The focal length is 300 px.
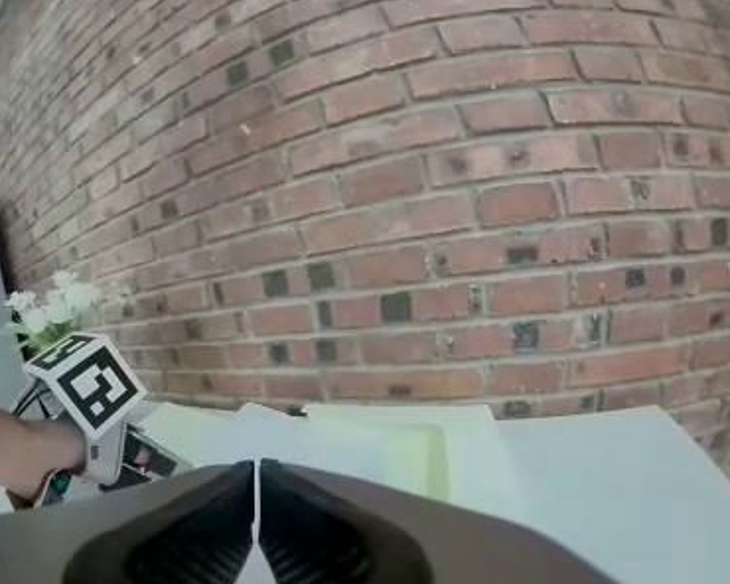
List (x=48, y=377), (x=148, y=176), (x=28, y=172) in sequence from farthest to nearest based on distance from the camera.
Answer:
(x=28, y=172), (x=148, y=176), (x=48, y=377)

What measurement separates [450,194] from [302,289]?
0.25m

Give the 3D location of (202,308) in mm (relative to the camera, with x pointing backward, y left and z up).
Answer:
(-481, 290, -28)

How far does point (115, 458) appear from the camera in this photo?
15.2 centimetres

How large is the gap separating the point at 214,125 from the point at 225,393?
49.0 cm

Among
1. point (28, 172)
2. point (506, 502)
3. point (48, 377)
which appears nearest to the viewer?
point (48, 377)

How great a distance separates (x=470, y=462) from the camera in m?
0.27

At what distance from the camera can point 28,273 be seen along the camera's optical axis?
0.55 m

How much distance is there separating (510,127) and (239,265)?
43.9cm

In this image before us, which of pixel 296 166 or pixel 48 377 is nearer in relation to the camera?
pixel 48 377

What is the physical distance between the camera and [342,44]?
0.38 metres

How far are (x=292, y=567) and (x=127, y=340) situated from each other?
68.2 centimetres

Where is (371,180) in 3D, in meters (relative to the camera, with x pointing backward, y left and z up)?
(-0.410, -0.014, 0.152)

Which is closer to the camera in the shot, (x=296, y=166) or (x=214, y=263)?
(x=296, y=166)

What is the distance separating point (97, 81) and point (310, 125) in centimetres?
54.1

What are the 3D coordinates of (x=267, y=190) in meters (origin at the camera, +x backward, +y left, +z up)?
(-0.429, 0.142, 0.159)

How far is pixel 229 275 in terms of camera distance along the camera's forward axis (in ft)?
1.51

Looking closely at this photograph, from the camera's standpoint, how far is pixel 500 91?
368 millimetres

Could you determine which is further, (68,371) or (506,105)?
(506,105)

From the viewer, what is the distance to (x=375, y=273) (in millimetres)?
432

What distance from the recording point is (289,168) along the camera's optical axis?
0.42m

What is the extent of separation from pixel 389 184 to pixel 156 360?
56.7 cm

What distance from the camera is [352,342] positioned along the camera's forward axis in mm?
454
